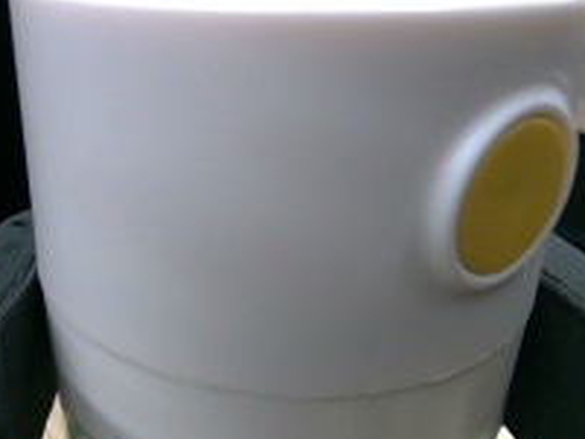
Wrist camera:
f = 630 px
Can you tell how far pixel <254, 327> is from the camera, in cm? Approximately 5.7 cm.
I'm trying to figure out if pixel <531, 428> or the white lid @ <275, 204> is closer to the camera. Which? The white lid @ <275, 204>.
Measure the straight-line distance from the white lid @ <275, 204> to pixel <254, 327>. Give it in cm. Approximately 1.2 cm.
